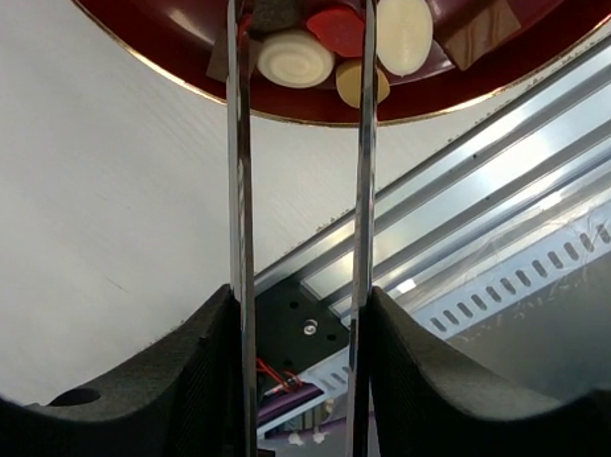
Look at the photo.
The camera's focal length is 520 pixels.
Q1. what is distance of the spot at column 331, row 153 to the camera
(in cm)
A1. 29.2 centimeters

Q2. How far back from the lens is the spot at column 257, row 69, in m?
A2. 0.251 meters

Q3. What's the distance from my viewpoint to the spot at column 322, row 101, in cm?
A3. 25.6 centimeters

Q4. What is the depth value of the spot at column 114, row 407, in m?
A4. 0.064 meters

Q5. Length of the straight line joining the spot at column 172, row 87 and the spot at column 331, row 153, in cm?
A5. 9.1 centimeters

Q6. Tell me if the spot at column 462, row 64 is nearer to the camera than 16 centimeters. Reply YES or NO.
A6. NO

